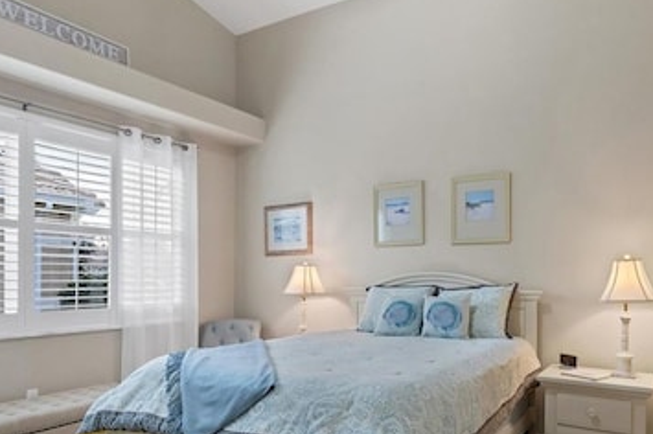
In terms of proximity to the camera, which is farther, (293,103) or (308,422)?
(293,103)

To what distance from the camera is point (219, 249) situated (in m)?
4.97

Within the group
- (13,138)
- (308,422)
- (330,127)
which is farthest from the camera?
(330,127)

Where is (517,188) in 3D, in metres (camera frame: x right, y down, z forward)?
(1.38, -0.20, 3.35)

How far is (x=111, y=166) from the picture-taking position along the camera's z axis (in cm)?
422

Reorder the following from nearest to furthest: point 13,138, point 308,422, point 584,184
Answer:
point 308,422
point 584,184
point 13,138

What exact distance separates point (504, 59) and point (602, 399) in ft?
7.96

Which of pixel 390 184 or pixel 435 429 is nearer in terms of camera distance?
pixel 435 429

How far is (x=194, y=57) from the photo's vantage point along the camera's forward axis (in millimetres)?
4886

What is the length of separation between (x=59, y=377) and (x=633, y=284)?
3973 millimetres

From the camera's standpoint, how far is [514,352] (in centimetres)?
267

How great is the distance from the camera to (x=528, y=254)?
3244mm

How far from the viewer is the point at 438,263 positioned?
367cm

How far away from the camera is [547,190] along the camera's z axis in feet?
10.6

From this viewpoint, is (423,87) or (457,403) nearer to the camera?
(457,403)

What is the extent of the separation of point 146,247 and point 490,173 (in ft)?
9.35

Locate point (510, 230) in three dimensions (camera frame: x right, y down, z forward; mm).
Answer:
(1333, 104, 3337)

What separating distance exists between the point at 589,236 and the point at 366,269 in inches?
70.3

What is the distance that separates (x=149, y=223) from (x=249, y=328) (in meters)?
1.24

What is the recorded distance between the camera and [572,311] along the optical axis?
301 centimetres

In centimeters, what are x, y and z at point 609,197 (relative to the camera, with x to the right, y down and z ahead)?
(185, -13, 296)

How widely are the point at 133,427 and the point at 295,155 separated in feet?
9.91

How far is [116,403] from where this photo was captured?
223 centimetres
